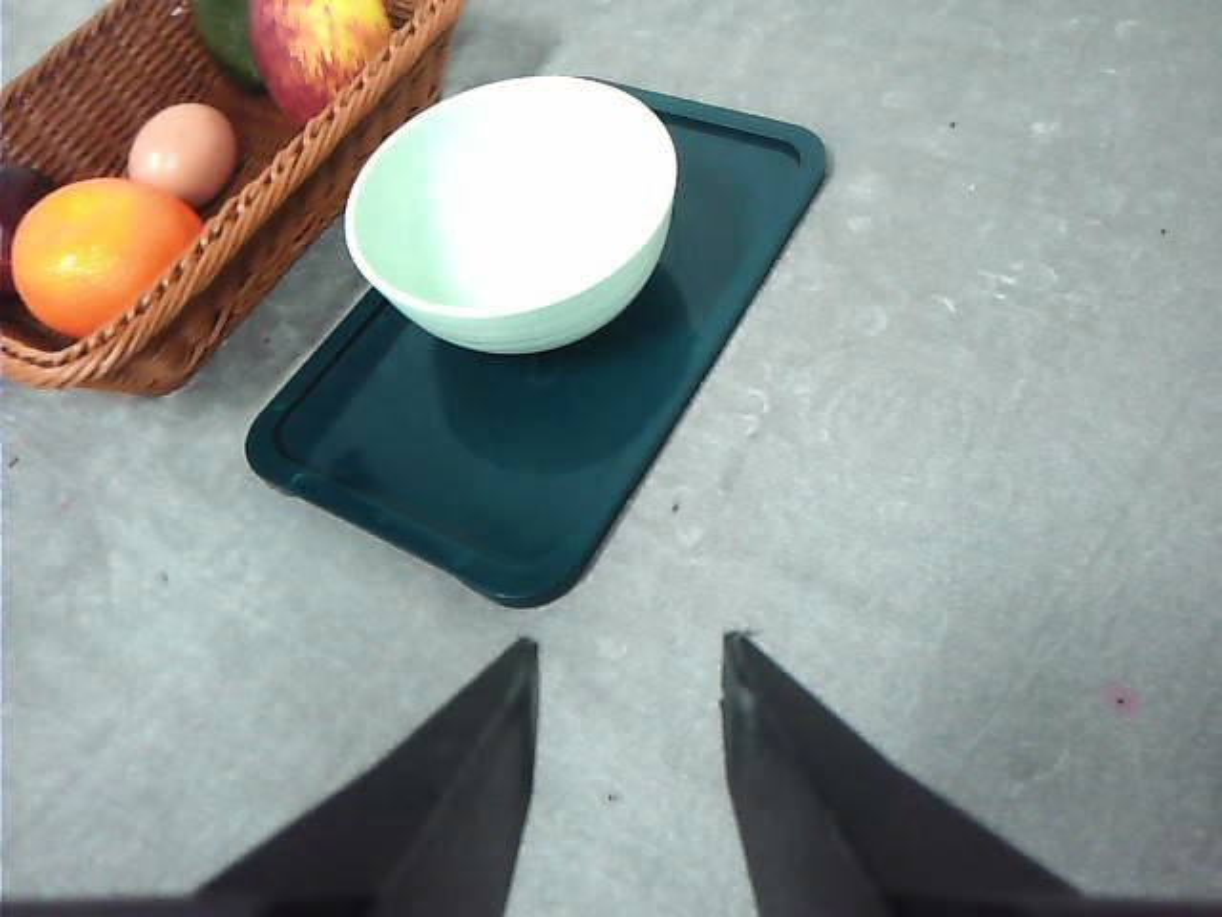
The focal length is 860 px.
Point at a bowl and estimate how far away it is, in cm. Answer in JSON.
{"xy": [506, 218], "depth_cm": 39.1}
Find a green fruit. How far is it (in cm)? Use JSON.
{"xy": [222, 37], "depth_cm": 44.0}
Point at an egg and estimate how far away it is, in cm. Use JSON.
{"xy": [184, 151], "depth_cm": 41.6}
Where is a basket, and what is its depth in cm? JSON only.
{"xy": [134, 62], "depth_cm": 47.6}
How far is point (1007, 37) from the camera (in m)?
0.440
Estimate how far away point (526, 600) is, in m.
0.309
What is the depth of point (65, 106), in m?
0.461
